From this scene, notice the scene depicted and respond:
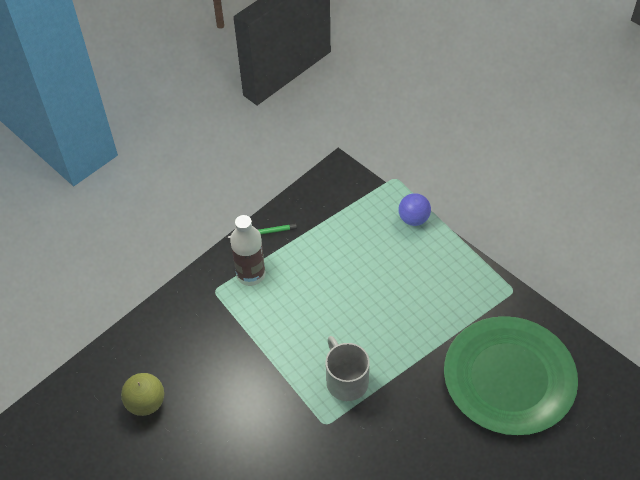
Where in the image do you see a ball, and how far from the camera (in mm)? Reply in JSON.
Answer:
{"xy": [414, 209], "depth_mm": 1952}

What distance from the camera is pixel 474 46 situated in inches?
136.33

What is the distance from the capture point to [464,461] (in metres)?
1.703

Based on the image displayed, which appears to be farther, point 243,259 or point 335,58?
point 335,58

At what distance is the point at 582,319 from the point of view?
280.1 centimetres

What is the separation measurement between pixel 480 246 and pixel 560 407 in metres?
1.248

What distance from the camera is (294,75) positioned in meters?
3.373

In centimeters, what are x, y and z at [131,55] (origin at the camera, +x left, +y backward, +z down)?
(67.6, -347.5, -66.2)

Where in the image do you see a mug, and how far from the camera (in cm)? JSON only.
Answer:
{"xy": [346, 370], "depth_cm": 180.7}

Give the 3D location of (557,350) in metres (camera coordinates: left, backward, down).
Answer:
(-0.444, -1.811, 0.206)

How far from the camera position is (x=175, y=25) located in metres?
3.562

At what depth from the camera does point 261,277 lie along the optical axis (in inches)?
75.65

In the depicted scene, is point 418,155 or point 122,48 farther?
point 122,48

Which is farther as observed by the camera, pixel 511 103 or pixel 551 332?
pixel 511 103

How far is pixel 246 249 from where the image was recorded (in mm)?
1825

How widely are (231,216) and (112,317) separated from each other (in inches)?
19.35

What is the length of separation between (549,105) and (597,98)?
16.9 cm

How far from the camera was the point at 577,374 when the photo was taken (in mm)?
1777

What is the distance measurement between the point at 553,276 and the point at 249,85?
1185 mm
